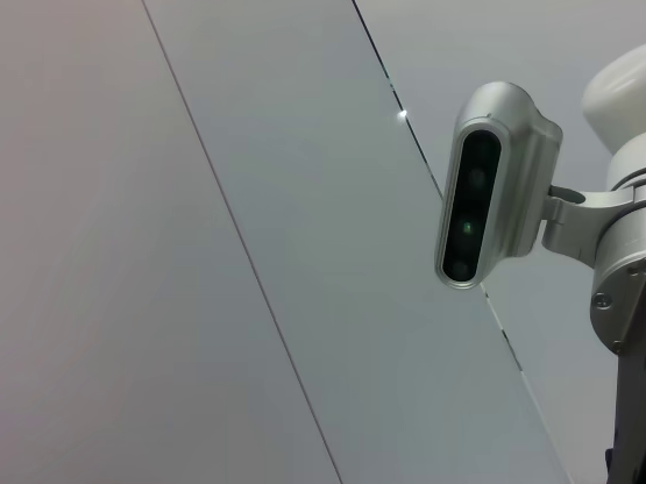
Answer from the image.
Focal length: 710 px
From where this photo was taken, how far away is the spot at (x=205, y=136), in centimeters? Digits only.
68.4
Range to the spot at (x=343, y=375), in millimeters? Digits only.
705
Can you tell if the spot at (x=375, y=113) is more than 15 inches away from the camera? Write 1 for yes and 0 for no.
1
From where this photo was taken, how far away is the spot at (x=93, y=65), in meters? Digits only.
0.619
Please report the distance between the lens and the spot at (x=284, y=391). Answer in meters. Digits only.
0.638
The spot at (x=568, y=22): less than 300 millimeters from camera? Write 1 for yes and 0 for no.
0
